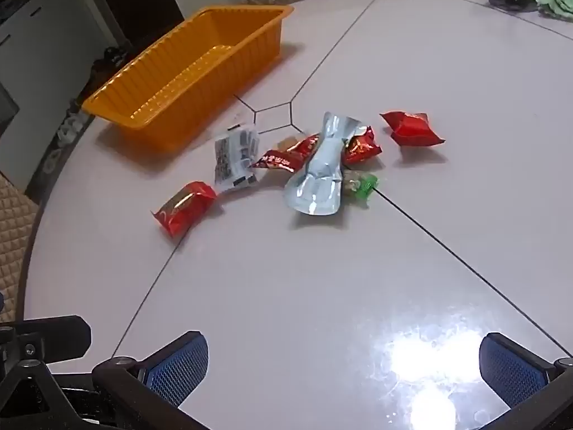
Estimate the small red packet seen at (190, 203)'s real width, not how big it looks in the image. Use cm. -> 3.3
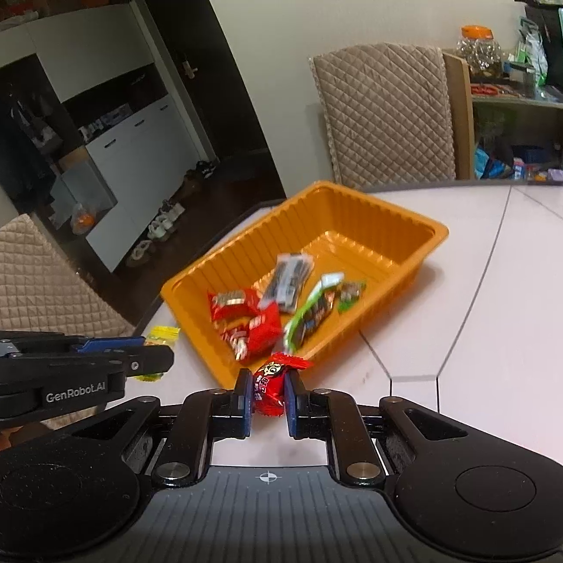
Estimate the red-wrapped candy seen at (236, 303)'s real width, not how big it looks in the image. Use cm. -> 3.2
